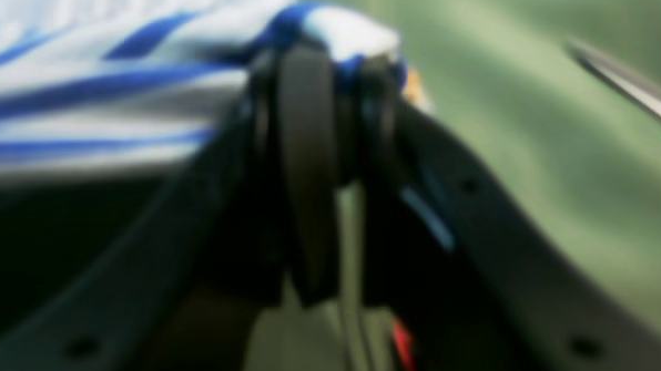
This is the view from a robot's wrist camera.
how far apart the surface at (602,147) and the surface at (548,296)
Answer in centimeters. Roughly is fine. Approximately 22cm.
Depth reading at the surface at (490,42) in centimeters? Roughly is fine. Approximately 28cm.
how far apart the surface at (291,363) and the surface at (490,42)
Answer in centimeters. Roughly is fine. Approximately 17cm.
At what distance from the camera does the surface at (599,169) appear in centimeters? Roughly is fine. Approximately 26cm.
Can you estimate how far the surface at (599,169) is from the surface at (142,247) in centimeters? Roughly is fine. Approximately 23cm.
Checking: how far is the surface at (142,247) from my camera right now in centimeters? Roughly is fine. Approximately 8cm.
